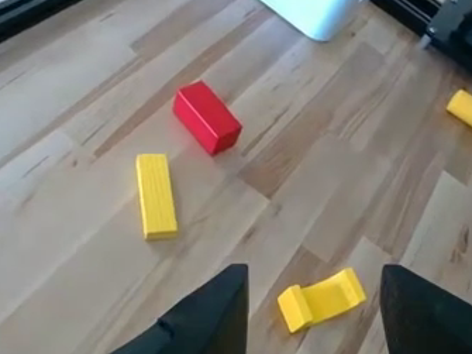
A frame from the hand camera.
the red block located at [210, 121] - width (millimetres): 38
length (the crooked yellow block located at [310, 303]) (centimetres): 6.9
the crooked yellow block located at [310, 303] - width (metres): 0.029
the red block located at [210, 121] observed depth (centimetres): 40.2
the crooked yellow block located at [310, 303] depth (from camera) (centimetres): 36.3
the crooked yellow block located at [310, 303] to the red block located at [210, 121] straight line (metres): 0.179
